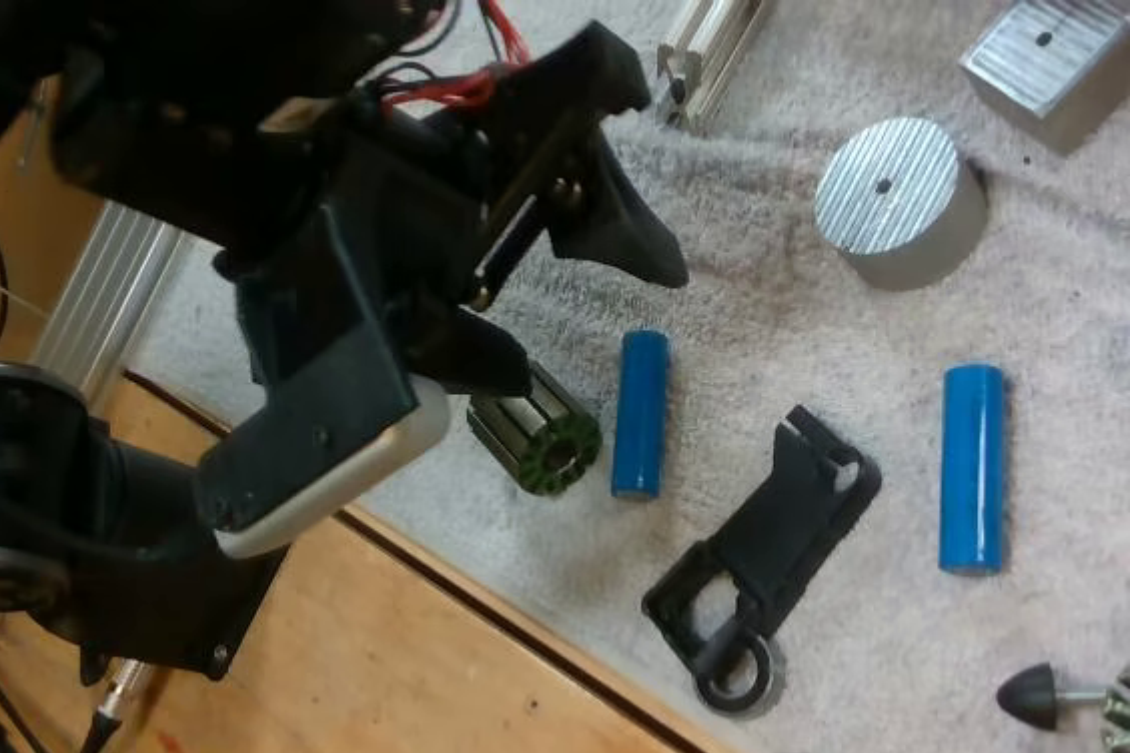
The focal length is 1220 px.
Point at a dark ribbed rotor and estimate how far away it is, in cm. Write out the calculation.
Pixel: (533, 441)
Edges: (500, 461), (573, 396)
Apparent size = sqrt((573 - 500)^2 + (461 - 396)^2) = 98 px
Real size: about 3.9 cm
Distance from the camera = focal length * real size / apparent size = 1220 * 3.9 / 98 = 48.6 cm
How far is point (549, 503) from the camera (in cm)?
49.8
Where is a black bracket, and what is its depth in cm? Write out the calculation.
Pixel: (762, 561)
Edges: (690, 672), (861, 452)
Apparent size = sqrt((861 - 690)^2 + (672 - 452)^2) = 279 px
Real size: about 9.3 cm
Distance from the camera = focal length * real size / apparent size = 1220 * 9.3 / 279 = 40.7 cm
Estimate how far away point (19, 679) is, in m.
0.716
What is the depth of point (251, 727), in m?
0.575
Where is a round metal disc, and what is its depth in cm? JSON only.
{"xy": [900, 189], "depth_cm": 40.4}
